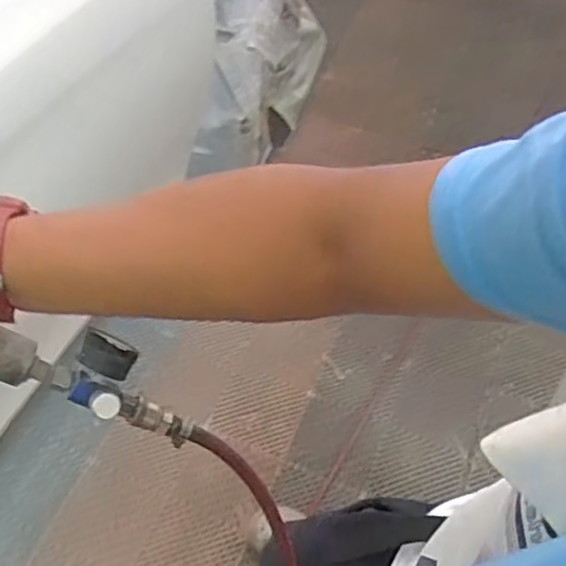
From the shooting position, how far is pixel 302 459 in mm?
1566

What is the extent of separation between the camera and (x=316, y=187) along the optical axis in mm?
395

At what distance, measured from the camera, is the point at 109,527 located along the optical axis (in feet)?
4.541

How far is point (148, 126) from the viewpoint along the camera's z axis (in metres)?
1.578

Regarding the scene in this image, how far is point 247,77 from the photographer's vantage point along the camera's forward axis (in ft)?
5.575

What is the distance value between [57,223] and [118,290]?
2.08 inches

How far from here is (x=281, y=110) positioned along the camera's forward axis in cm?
213.6

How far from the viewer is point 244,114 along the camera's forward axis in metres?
1.730

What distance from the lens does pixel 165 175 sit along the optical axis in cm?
170.4

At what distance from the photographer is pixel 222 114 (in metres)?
1.692

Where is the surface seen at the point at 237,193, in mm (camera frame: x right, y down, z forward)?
(-29, -50, 392)

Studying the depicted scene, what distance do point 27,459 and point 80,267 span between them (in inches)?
43.79

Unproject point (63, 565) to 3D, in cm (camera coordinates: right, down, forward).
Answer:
(-47.2, 60.1, 133.0)

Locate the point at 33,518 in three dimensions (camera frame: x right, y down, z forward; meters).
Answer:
(-0.542, 0.507, 1.350)
